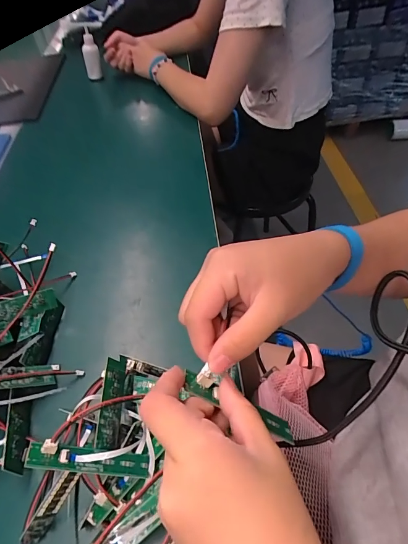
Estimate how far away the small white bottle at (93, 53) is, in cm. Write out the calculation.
Edges: (85, 26), (96, 80)
Physical span ≈ 13.0 cm
Span in the image = √((96 - 85)² + (80 - 26)²) = 55 px
Focal length ≈ 350 px
Distance from the camera = focal length × physical span / span in the image = 350 × 13.0 / 55 = 82.7 cm
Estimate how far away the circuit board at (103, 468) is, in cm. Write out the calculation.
Edges: (25, 454), (148, 466)
Physical span ≈ 8.5 cm
Span in the image = √((148 - 25)² + (466 - 454)²) = 124 px
Distance from the camera = focal length × physical span / span in the image = 350 × 8.5 / 124 = 24.0 cm
